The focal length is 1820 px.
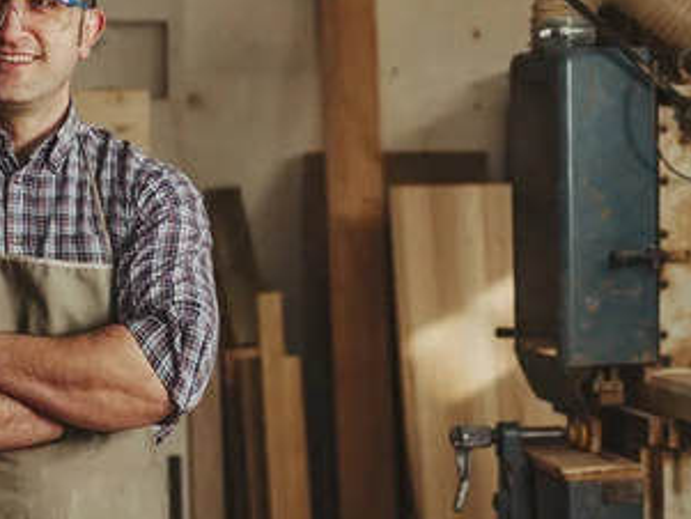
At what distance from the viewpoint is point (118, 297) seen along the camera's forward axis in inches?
87.2

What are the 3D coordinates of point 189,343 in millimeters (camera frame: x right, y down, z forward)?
(-184, 99, 2158)

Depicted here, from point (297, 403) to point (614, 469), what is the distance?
4.98ft

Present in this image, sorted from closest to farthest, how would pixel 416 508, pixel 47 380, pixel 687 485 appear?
1. pixel 47 380
2. pixel 687 485
3. pixel 416 508

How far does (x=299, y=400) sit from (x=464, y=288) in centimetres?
51

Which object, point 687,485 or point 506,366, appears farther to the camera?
point 506,366

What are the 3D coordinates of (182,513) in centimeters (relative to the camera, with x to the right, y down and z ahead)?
(-40, 62, 449)

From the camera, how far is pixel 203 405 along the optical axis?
4583 mm

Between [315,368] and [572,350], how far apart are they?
5.38 feet

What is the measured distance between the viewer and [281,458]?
4.58 meters

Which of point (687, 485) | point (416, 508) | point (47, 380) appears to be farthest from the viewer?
point (416, 508)

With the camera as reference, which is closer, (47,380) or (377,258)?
(47,380)

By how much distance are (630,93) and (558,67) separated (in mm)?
142

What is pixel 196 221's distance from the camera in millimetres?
2254

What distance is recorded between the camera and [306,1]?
16.0ft

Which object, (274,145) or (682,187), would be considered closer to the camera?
(682,187)

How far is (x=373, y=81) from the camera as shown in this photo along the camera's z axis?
15.8ft

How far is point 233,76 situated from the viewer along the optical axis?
15.9ft

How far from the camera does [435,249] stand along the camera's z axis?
4671mm

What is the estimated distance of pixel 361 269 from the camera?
15.6 ft

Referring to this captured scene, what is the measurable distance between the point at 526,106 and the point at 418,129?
1.44 m

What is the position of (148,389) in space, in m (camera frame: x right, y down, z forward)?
(-0.23, 0.15, 2.13)

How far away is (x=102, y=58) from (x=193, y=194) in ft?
8.46
